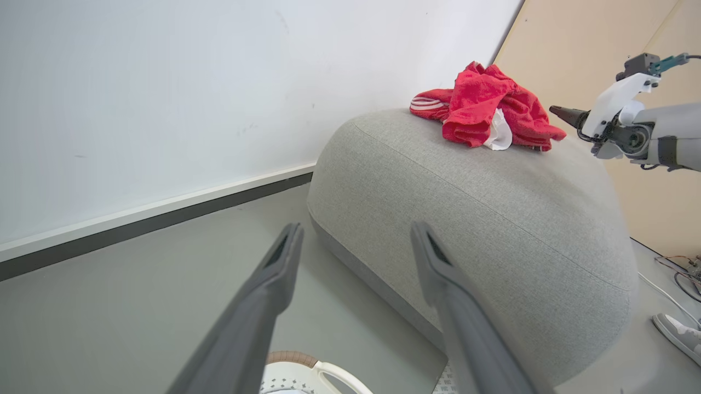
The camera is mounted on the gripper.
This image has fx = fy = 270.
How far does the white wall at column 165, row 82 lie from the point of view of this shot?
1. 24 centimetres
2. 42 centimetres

2. 42 centimetres

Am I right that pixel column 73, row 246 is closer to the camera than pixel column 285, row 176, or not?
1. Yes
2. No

1. Yes

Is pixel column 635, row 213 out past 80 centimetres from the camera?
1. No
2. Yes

2. Yes

